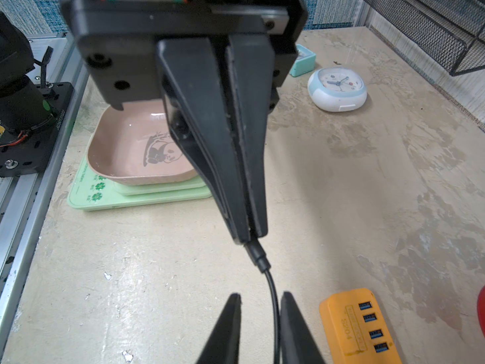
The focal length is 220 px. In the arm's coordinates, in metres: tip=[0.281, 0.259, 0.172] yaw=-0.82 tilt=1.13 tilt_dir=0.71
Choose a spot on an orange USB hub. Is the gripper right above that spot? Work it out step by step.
Orange USB hub: pixel (365, 355)
Where the gripper would land: (249, 344)
Offset right in the image ≈ 0.101 m
Offset up in the image ≈ -0.009 m
Image right, in the arm's axes = (cos(yaw), sin(yaw)) = (cos(-0.82), sin(-0.82)) = (0.682, -0.731)
Image up, in the arm's axes = (-sin(yaw), cos(yaw)) = (0.731, 0.682)
Move = offset right × image right + offset up × image up = 0.101 × (0.682, -0.731) + (-0.009) × (0.731, 0.682) = (0.062, -0.080) m
New position = tip + move = (0.281, 0.259) + (0.062, -0.080) = (0.343, 0.179) m
Length of the move = √(0.062² + (-0.080)²) = 0.101 m
Lined up (within 0.02 m)? 0.101 ≥ 0.02, so no
